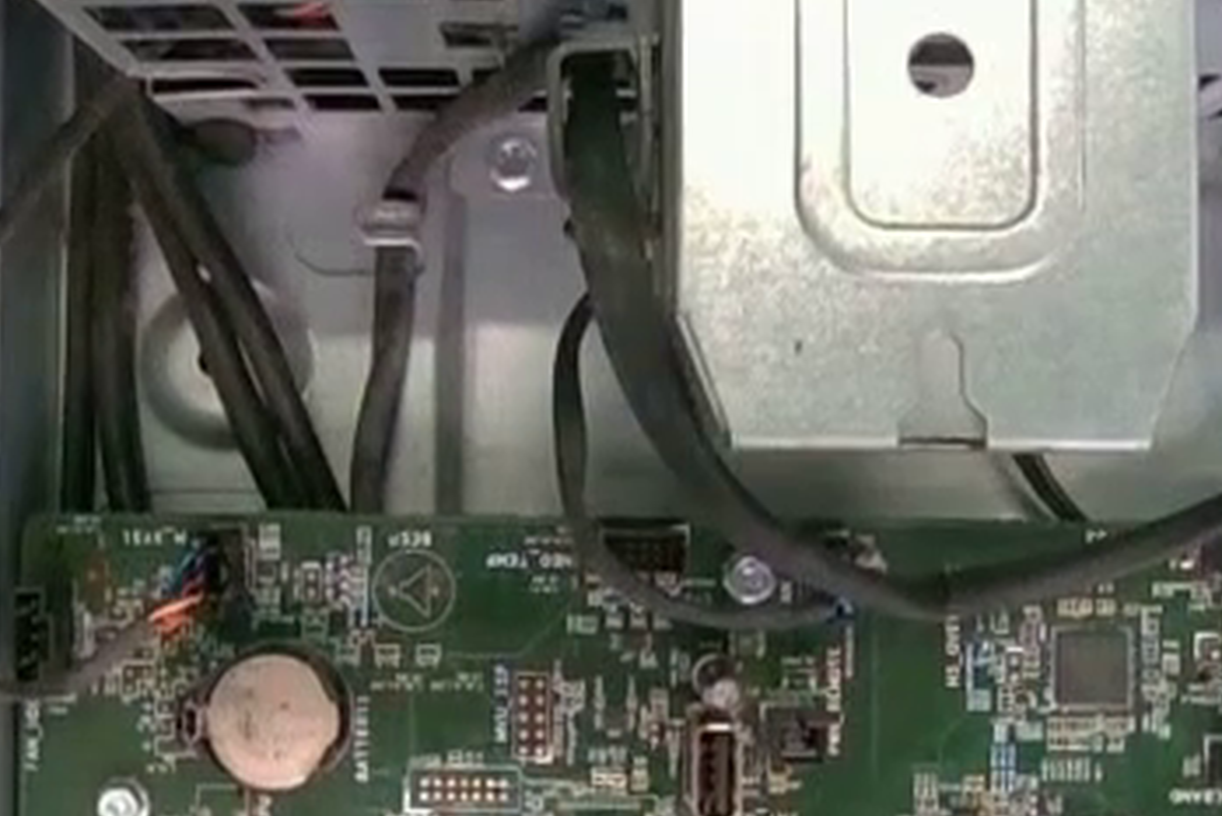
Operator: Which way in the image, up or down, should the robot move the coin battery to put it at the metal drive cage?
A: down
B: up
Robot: B
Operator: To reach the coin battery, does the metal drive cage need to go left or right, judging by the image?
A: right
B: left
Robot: B
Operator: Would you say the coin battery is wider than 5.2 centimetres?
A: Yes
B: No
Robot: B
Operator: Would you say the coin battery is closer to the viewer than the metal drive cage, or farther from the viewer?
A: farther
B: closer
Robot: A
